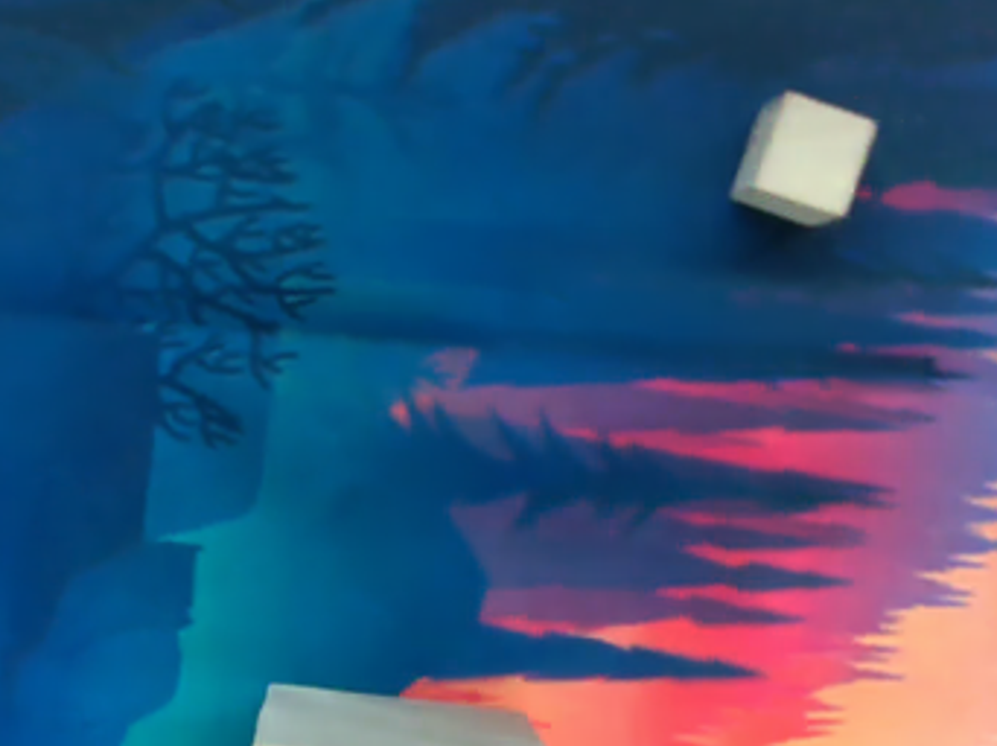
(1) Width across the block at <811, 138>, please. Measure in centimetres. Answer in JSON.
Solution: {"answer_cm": 2.3}
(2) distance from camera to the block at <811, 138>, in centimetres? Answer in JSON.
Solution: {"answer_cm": 27.5}
